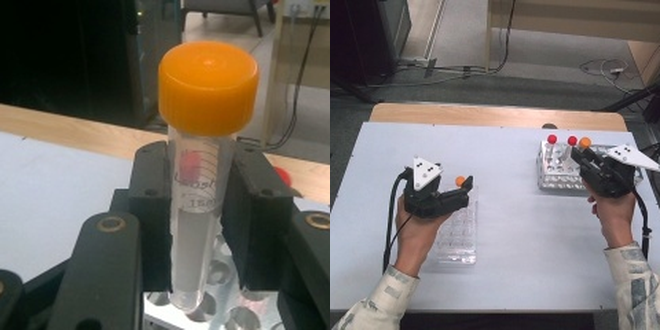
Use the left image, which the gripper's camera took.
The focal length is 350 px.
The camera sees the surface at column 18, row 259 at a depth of 1 foot.
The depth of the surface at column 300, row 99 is 7 feet.
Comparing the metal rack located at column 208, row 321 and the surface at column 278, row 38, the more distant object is the surface at column 278, row 38.
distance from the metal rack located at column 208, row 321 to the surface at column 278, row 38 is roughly 5 feet
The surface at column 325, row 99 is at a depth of 7 feet.
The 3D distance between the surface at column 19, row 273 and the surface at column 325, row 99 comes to 7 feet.
